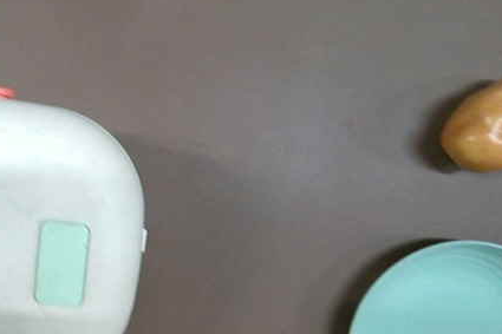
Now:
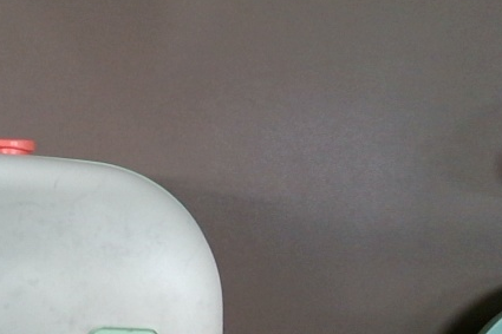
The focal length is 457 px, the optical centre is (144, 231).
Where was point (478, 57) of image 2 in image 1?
[397, 49]
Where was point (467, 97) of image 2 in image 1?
[385, 82]
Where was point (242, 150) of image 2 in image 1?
[194, 115]
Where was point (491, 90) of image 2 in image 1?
[406, 77]
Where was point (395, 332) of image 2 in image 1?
[312, 275]
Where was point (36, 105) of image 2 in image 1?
[23, 66]
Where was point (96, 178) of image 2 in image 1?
[53, 116]
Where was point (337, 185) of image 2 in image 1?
[271, 150]
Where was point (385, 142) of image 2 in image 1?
[314, 115]
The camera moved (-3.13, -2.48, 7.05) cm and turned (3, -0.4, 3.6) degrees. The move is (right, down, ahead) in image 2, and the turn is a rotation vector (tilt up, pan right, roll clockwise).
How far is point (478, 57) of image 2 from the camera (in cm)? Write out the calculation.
In image 1: (397, 49)
Lens distortion: small
Without the rotation = (397, 49) rotated by (-3, 0.4, -3.6) degrees = (385, 60)
Parallax in x = 385 - 478 = -93 px
Pixels from centre = 385 - 144 = 241 px
Depth = (focal length * move right - pixels from centre * move ahead) / parallax = (457 * (-3.13) - 241 * 7.05) / (-93) = (-1430.41 - 1699.05) / (-93) = -3129.46 / (-93) = 33.7 cm
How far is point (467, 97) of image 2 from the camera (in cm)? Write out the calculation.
In image 1: (385, 82)
Lens distortion: small
Without the rotation = (385, 82) rotated by (-3, 0.4, -3.6) degrees = (376, 93)
Parallax in x = 376 - 467 = -91 px
Pixels from centre = 376 - 144 = 232 px
Depth = (focal length * move right - pixels from centre * move ahead) / parallax = (457 * (-3.13) - 232 * 7.05) / (-91) = (-1430.41 - 1635.6) / (-91) = -3066.01 / (-91) = 33.7 cm
